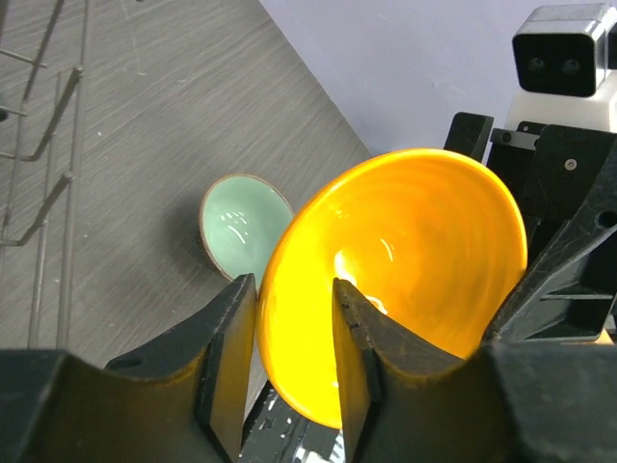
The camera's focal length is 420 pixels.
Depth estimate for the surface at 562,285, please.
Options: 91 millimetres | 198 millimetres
198 millimetres

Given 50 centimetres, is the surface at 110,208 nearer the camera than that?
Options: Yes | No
Yes

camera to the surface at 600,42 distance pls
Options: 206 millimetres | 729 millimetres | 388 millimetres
206 millimetres

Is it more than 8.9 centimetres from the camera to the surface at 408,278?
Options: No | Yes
Yes

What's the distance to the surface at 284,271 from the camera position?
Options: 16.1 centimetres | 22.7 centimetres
16.1 centimetres

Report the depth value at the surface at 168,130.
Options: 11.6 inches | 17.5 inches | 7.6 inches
17.5 inches

